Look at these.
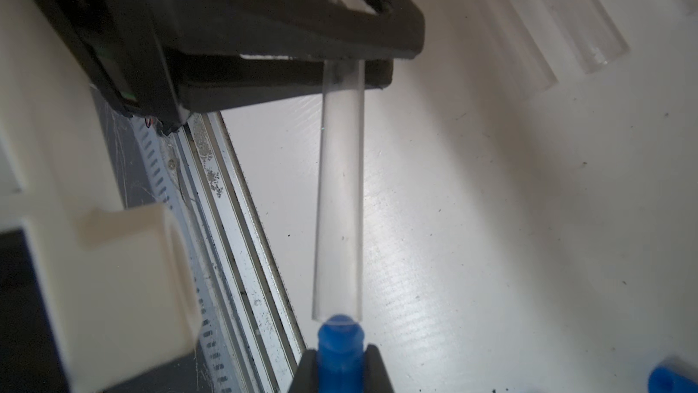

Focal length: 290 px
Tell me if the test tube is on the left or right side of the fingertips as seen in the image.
right
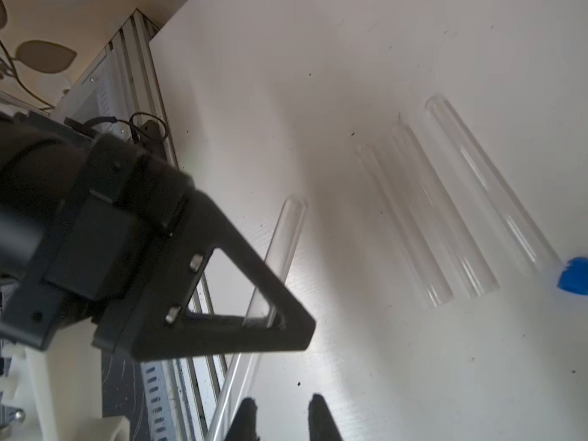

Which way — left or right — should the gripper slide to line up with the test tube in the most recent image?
right
